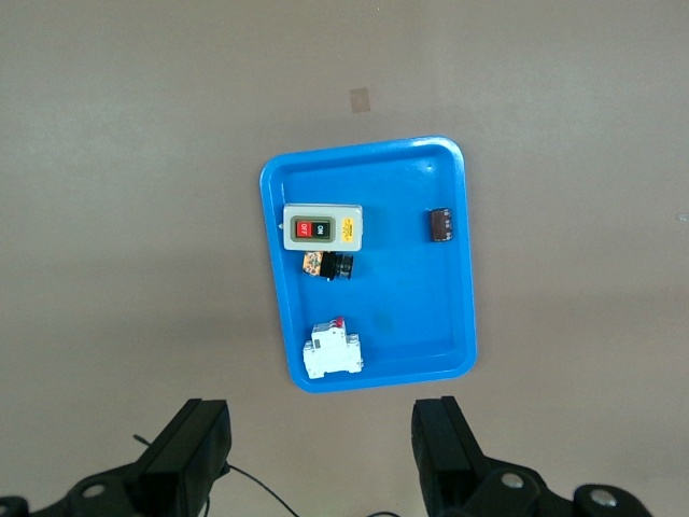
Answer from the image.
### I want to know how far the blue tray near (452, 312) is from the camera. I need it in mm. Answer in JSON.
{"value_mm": 597}

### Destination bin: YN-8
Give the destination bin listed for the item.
YN-8

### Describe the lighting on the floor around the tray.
The floor is lit fairly evenly, with soft, faint shadows.

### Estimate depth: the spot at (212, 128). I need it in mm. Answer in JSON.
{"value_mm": 554}

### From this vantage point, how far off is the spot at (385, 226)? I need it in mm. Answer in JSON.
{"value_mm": 577}

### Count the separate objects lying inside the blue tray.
There are four objects in the tray.

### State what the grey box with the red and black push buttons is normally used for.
Switching electrical equipment on and off.

